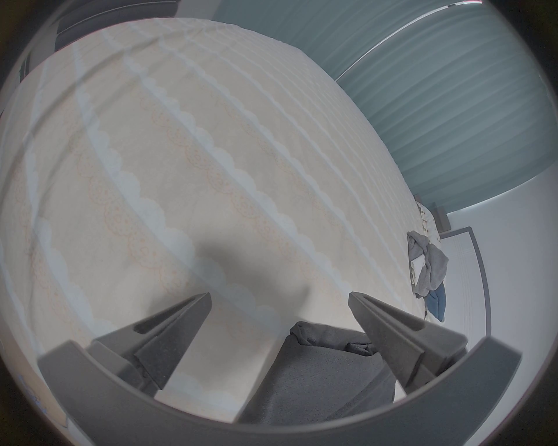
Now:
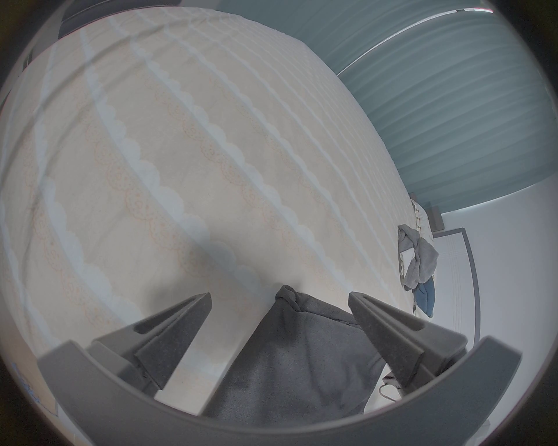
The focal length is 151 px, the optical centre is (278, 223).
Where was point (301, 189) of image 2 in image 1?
[316, 212]
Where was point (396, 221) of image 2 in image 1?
[405, 229]
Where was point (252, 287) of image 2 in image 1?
[272, 325]
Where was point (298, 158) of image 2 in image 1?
[310, 178]
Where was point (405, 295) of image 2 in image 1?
[417, 302]
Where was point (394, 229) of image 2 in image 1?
[404, 237]
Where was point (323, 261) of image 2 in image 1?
[340, 286]
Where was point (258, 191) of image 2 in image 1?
[273, 222]
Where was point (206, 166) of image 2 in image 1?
[215, 199]
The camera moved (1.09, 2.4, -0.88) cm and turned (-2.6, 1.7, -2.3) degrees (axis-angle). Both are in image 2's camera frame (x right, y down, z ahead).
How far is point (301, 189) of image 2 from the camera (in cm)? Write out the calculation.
Match in image 1: (316, 212)
Lens distortion: small
Corrected for the turn = (316, 212) rotated by (2.6, -1.7, 2.3) degrees = (312, 207)
Shift in y = 207 - 189 = 18 px
Pixels from centre = 207 - 223 = -16 px
Depth = (focal length * move down - pixels from centre * move ahead) / shift = (151 * 2.4 - (-16) * (-0.88)) / 18 = (362.4 - 14.08) / 18 = 348.32 / 18 = 19.4 cm
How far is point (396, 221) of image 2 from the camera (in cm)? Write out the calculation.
Match in image 1: (405, 229)
Lens distortion: too large to triangulate
Estimated depth ~ 46.8 cm
